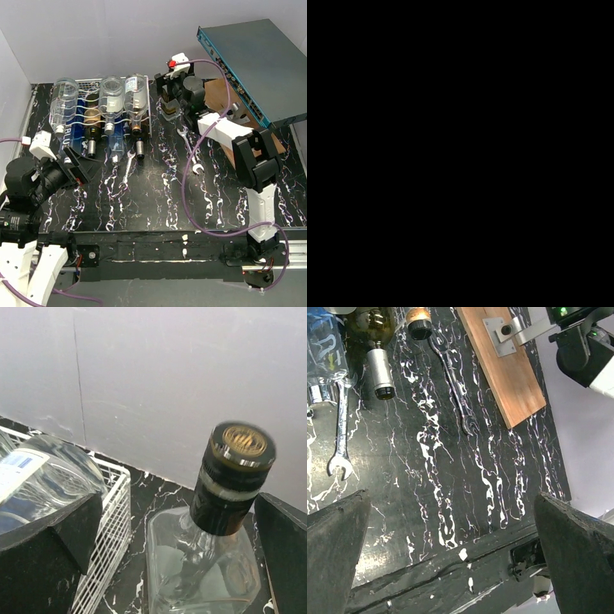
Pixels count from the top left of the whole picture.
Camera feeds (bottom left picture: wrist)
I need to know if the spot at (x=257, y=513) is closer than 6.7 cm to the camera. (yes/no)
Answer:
No.
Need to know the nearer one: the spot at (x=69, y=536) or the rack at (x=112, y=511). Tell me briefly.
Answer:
It's the spot at (x=69, y=536).
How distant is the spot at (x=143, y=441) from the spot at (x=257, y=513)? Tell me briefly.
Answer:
~31.1 cm
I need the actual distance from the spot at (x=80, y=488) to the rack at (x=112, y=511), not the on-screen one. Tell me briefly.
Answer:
It comes to 4.0 cm.
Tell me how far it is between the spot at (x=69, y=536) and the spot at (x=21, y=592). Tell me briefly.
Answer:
About 3.3 cm.
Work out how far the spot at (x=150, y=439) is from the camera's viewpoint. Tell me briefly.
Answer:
Looks like 42.8 cm.
